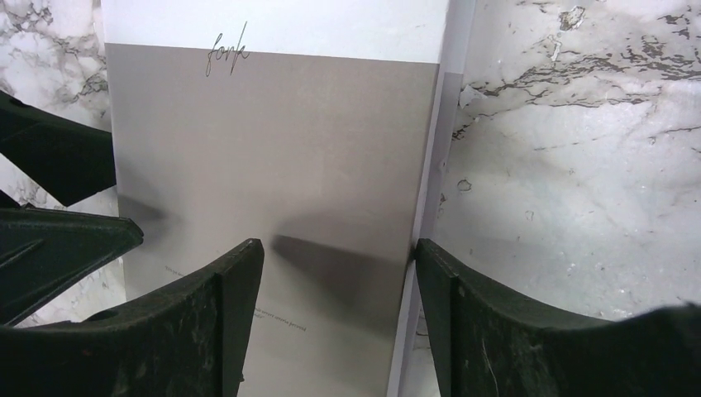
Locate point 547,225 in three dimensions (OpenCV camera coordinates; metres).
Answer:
(0.079, 0.010, 0.144)

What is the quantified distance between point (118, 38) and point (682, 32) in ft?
0.752

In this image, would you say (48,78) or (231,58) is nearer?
(231,58)

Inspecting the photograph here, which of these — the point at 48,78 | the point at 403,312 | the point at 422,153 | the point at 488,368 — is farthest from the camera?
the point at 48,78

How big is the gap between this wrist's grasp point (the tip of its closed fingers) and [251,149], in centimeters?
5.4

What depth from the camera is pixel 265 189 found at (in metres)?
0.151

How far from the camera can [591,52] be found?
0.127 m

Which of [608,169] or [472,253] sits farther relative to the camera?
[472,253]

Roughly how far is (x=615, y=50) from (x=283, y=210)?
0.136 meters

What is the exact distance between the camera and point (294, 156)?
14.2 centimetres

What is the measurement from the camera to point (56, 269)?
0.161 m

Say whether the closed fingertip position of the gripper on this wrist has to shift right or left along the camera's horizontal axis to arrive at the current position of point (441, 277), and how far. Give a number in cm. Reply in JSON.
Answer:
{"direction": "right", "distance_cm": 3.3}

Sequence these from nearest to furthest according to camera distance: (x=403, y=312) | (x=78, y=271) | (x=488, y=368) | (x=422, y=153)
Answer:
(x=488, y=368)
(x=422, y=153)
(x=403, y=312)
(x=78, y=271)

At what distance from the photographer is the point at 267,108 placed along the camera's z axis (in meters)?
0.143

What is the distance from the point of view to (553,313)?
0.072 m

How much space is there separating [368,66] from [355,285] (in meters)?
0.082

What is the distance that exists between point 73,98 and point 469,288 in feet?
1.018

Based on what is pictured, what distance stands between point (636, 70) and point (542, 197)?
0.174ft

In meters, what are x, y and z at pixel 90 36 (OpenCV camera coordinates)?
(-0.180, -0.112, 0.243)

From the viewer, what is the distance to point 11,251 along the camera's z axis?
0.149m

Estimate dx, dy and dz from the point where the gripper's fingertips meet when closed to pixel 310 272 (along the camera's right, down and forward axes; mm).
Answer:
(-11, 12, 2)

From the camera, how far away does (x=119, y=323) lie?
0.063m

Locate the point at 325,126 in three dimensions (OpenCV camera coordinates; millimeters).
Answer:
(-10, -28, 134)

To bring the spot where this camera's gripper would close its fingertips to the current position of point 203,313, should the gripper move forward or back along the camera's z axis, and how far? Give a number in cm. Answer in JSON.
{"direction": "back", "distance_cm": 6.1}

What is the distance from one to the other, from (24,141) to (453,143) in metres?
0.241

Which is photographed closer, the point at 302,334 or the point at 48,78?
the point at 302,334

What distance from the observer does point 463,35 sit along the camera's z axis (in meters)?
0.143
